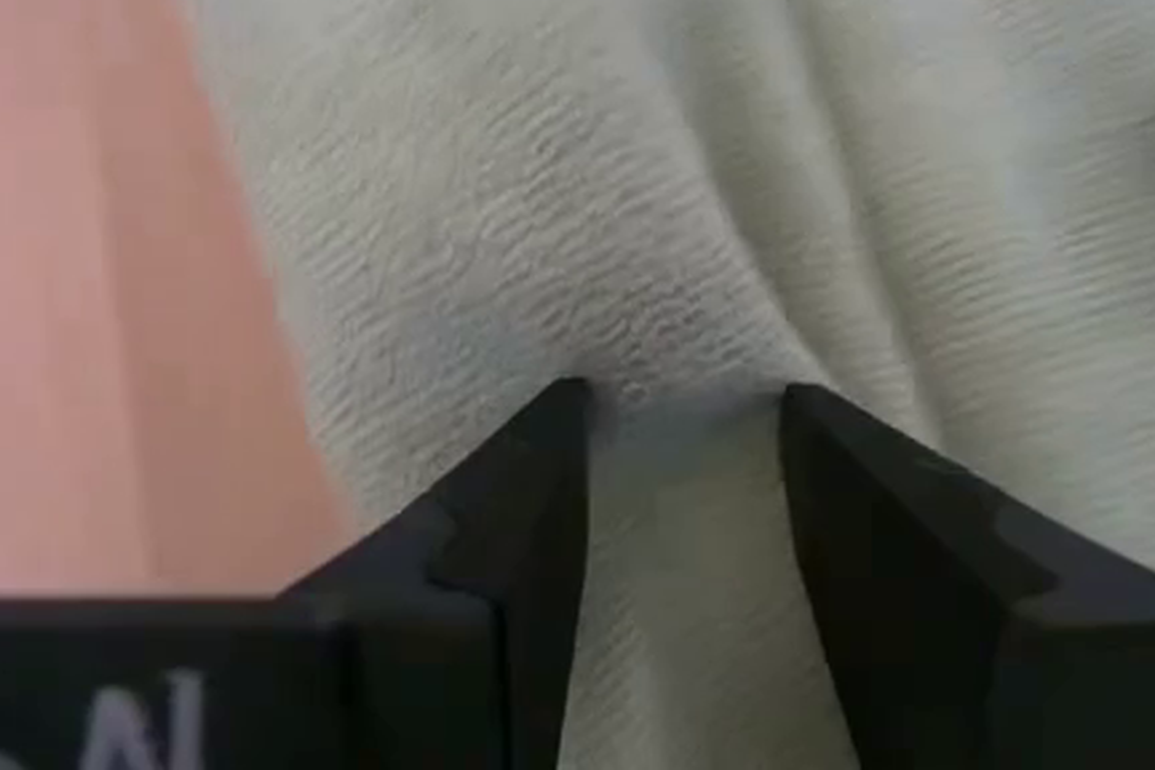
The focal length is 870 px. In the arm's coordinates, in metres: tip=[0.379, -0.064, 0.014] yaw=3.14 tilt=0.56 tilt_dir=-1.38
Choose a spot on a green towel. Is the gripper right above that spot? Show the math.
Green towel: at (680, 386)
Going straight down, the gripper lands at: (699, 441)
Error right in the picture ≈ -0.002 m
Error up in the picture ≈ 0.007 m
Picture right, in the arm's axes = (cos(yaw), sin(yaw)) = (cos(3.14), sin(3.14)) = (-1.000, 0.002)
Picture up, in the arm's axes = (-sin(yaw), cos(yaw)) = (-0.002, -1.000)
Move = error right * picture right + error up * picture up = -0.002 * (-1.000, 0.002) + 0.007 * (-0.002, -1.000) = (0.002, -0.007) m
Target = tip + move = (0.379, -0.064) + (0.002, -0.007) = (0.381, -0.071) m
Distance to move = sqrt(0.002^2 + (-0.007)^2) = 0.007 m
Lined up (within 0.02 m)? 0.007 < 0.02, so yes
